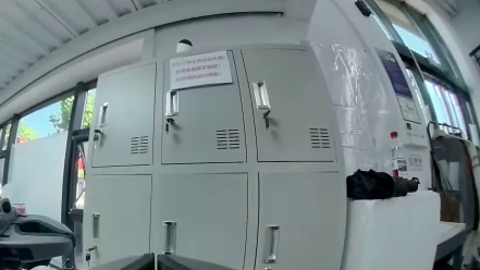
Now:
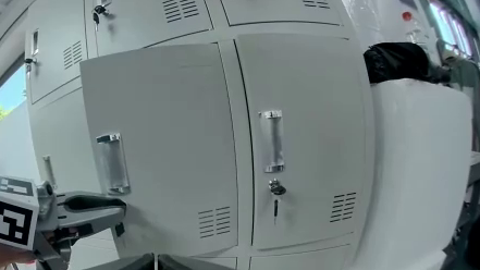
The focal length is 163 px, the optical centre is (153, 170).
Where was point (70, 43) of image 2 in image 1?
[138, 134]
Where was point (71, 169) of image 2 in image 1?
[119, 232]
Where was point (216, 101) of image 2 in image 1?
[239, 213]
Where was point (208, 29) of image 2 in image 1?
[243, 162]
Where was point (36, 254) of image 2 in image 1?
moved
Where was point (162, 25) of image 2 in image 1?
[213, 150]
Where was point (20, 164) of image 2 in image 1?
[35, 190]
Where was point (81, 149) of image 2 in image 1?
[132, 220]
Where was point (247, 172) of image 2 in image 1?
[251, 261]
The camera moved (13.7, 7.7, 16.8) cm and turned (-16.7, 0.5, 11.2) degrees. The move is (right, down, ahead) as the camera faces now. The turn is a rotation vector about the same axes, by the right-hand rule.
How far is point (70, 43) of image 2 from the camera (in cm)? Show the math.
Same point in image 1: (138, 134)
Lens distortion: too large to triangulate
Depth ≈ 37.0 cm
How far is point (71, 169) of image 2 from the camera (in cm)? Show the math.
Same point in image 1: (119, 232)
Lens distortion: too large to triangulate
Depth ≈ 44.9 cm
